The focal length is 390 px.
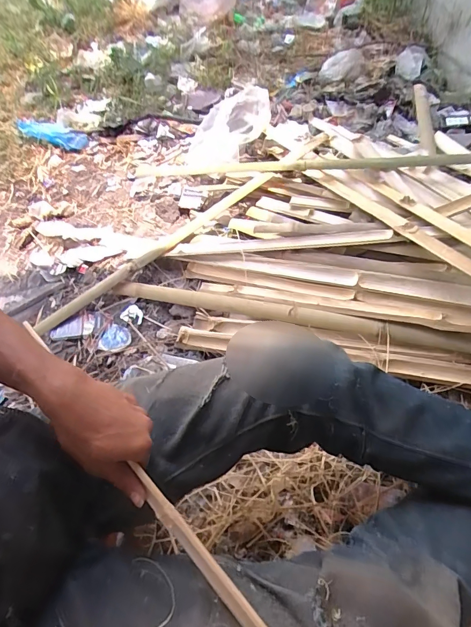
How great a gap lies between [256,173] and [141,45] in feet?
3.010

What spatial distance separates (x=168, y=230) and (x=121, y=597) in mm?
818

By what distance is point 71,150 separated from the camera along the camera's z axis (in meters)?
1.220

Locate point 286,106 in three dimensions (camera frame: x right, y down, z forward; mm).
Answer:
(177, -725, 1355)

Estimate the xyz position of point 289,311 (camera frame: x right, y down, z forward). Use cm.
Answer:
(11.1, -0.4, 79.8)

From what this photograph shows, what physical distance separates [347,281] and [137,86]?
109.3cm

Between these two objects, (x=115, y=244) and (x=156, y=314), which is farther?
(x=115, y=244)

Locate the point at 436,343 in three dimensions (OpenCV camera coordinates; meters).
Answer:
(0.374, 0.056, 0.722)

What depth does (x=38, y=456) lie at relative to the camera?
0.397 m

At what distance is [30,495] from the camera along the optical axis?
0.358 meters

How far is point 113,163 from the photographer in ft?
3.927

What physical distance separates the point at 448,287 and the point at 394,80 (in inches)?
39.94

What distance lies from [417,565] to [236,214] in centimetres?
85.2

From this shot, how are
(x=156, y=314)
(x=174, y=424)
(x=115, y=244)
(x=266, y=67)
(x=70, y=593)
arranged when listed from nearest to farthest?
(x=70, y=593)
(x=174, y=424)
(x=156, y=314)
(x=115, y=244)
(x=266, y=67)

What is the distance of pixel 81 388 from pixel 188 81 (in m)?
1.359

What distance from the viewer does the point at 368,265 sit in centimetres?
82.6

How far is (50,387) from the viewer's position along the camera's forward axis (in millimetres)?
375

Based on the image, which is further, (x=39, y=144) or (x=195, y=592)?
(x=39, y=144)

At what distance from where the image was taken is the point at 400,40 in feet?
4.797

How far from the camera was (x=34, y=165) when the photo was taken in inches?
46.25

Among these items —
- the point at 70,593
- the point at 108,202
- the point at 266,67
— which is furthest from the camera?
the point at 266,67

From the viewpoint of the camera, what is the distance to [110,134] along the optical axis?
49.52 inches

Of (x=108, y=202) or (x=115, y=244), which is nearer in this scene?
(x=115, y=244)
